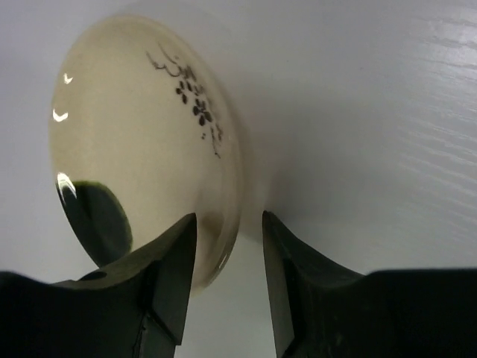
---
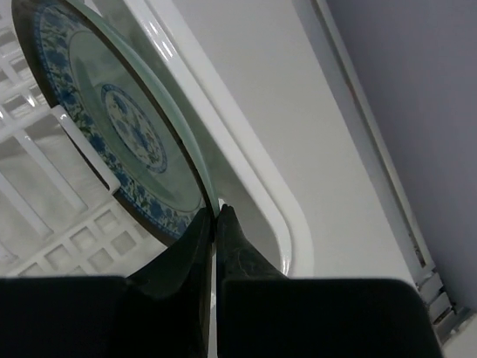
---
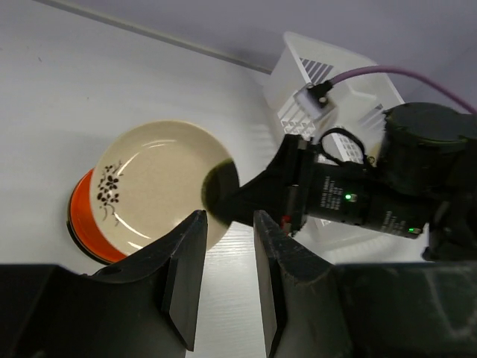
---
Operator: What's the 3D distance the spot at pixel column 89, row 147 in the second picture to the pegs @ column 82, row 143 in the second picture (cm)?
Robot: 0.5
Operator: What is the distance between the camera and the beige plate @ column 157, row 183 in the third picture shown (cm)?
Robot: 30.8
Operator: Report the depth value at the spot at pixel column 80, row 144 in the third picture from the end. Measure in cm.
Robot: 18.4
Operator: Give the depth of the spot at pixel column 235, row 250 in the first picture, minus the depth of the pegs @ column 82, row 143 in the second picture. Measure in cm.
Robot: -6.5
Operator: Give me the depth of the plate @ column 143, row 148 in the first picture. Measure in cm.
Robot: 16.3
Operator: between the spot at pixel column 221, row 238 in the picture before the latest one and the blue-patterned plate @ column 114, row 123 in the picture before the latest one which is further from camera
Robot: blue-patterned plate @ column 114, row 123 in the picture before the latest one
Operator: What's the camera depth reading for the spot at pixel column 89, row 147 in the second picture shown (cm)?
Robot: 22.0
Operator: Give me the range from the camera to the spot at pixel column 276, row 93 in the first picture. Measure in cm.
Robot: 12.7
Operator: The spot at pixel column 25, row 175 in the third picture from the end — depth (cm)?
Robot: 21.6
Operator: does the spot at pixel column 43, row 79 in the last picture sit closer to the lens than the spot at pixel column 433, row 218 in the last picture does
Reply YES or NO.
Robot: NO
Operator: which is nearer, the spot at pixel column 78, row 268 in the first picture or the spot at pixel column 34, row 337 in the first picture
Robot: spot at pixel column 34, row 337 in the first picture
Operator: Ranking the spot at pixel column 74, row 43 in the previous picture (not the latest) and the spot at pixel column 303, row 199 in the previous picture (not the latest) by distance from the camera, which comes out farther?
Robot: spot at pixel column 303, row 199 in the previous picture (not the latest)
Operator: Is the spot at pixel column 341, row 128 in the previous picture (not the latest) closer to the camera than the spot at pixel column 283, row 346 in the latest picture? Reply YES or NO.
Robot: NO
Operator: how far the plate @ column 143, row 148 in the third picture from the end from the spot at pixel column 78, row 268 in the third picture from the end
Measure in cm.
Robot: 11.5
